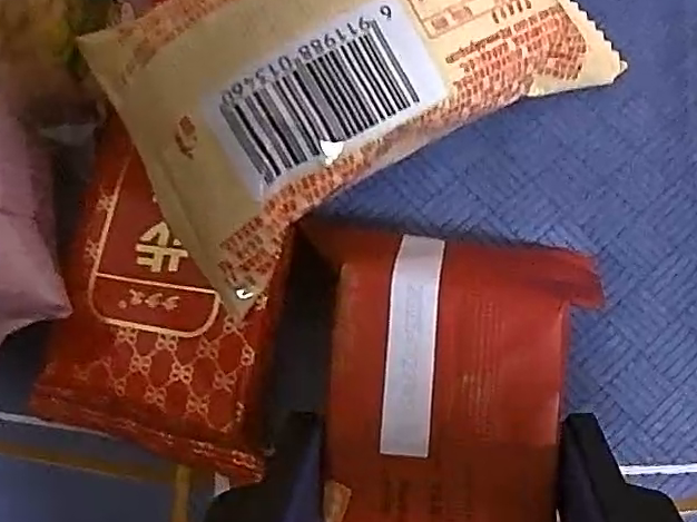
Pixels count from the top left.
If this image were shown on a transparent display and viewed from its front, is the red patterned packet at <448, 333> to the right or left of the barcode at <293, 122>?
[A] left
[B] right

B

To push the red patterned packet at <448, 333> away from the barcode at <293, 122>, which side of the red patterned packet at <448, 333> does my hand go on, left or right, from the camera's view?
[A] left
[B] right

A

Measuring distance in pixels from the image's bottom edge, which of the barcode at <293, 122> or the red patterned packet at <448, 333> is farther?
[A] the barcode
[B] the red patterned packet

A

